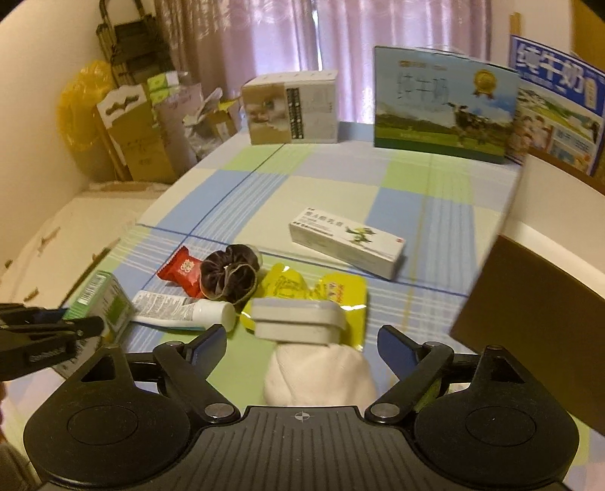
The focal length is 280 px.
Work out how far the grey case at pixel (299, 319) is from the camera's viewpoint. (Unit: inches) 7.2
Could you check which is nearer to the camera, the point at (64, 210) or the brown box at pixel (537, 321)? brown box at pixel (537, 321)
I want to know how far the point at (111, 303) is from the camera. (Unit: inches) 9.1
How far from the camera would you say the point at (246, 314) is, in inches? 9.9
